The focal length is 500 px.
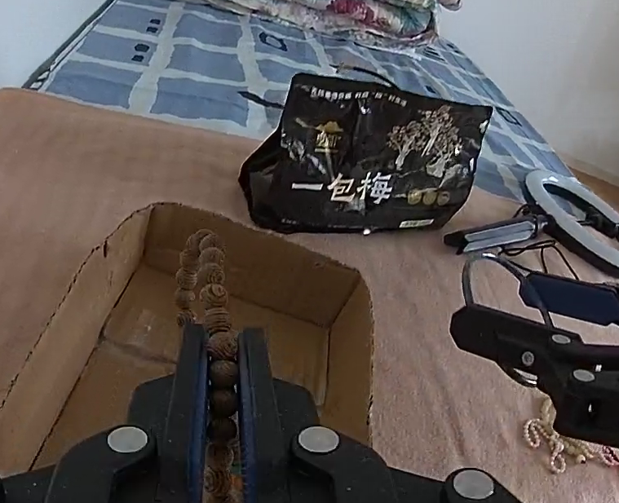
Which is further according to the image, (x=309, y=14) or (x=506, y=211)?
(x=309, y=14)

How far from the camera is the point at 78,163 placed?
43.0cm

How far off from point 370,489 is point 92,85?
63.7cm

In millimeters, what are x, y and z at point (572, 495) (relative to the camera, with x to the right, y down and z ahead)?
(224, 199, 337)

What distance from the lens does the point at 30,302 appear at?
0.305 metres

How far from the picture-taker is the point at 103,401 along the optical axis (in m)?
0.272

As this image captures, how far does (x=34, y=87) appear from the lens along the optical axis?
0.539 meters

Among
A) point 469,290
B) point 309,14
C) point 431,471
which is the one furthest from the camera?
point 309,14

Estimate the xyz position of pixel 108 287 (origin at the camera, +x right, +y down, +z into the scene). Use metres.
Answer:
(-0.128, 0.024, 0.307)

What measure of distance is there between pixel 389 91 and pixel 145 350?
29.0 centimetres

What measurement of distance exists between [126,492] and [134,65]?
721 millimetres

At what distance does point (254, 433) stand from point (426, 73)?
1162 millimetres

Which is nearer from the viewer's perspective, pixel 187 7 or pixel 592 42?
pixel 187 7

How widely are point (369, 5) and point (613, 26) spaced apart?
4.136 ft

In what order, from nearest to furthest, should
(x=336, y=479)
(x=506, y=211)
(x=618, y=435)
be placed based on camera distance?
(x=336, y=479), (x=618, y=435), (x=506, y=211)

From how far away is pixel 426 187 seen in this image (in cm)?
50.0

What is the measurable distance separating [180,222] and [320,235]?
0.168 meters

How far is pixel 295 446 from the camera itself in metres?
0.078

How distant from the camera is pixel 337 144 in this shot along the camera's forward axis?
43.2 centimetres

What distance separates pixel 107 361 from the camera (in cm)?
29.3

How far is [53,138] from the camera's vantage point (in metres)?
0.438

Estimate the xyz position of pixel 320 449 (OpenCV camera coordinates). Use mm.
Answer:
(3, 32, 77)

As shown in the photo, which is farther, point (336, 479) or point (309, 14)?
point (309, 14)
